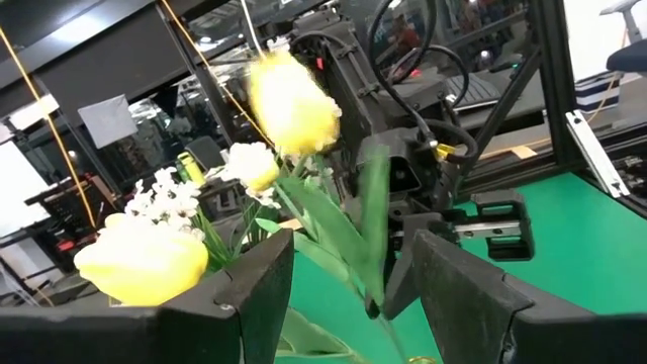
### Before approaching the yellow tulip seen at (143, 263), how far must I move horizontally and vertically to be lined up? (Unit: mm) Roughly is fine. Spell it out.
Left eighty millimetres, down fifteen millimetres.

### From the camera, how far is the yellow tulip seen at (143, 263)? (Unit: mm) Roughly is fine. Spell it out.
One hundred twenty-four millimetres.

